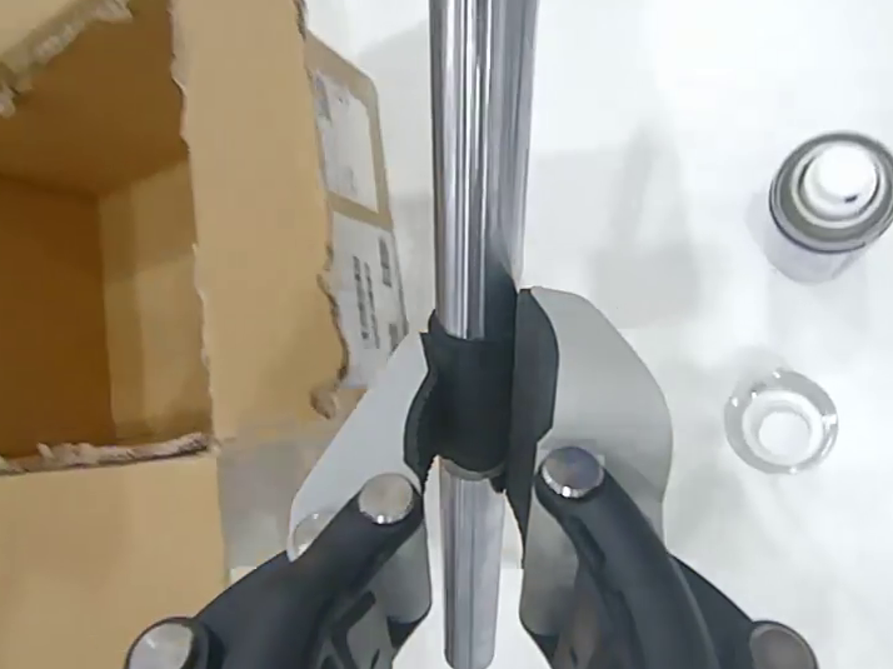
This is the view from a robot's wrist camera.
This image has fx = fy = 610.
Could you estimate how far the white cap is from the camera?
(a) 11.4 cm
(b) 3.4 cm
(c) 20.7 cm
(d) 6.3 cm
(c)
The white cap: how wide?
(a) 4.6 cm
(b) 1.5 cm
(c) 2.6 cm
(c)
